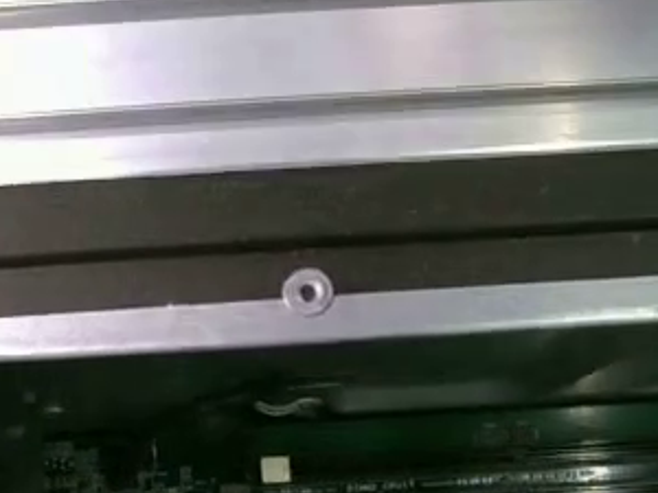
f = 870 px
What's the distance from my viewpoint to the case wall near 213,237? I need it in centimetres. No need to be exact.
About 9 centimetres
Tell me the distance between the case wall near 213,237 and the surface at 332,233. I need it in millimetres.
About 12 millimetres
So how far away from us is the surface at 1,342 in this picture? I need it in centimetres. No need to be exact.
About 9 centimetres
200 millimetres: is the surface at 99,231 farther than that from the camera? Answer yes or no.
No
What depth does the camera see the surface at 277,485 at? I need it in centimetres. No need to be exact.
About 21 centimetres
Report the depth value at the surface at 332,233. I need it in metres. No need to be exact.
About 0.09 metres
